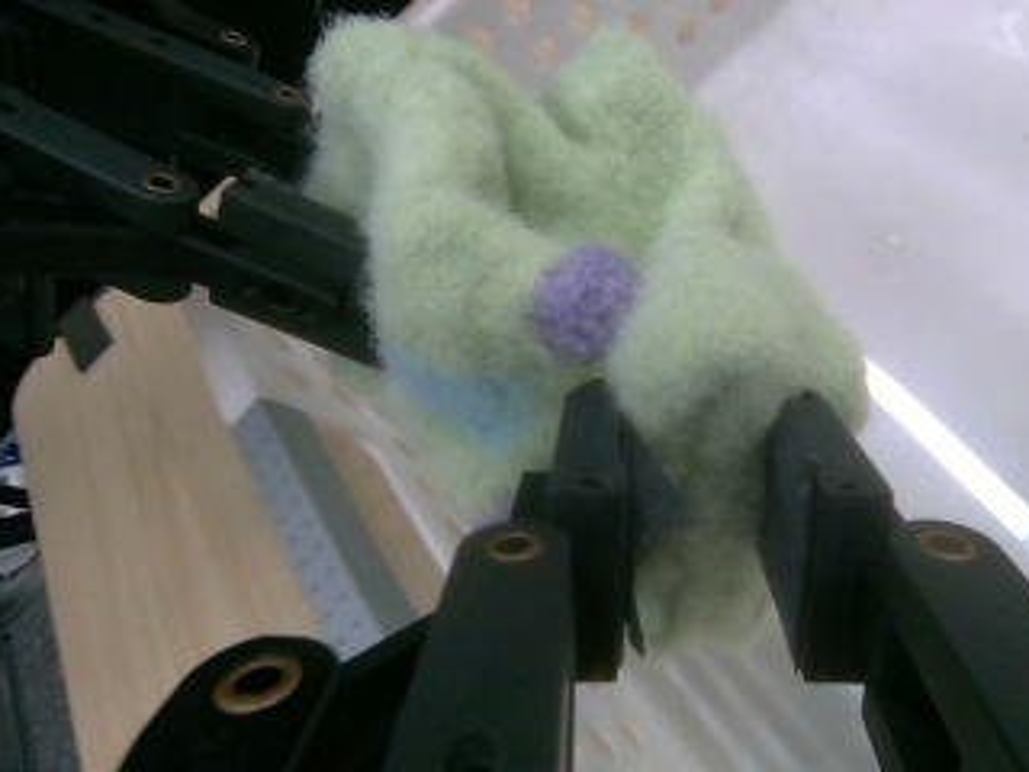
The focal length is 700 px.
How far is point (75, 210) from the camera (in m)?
0.098
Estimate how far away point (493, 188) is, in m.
0.095
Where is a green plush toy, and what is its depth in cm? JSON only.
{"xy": [573, 258], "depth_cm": 9.1}
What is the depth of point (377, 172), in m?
0.110
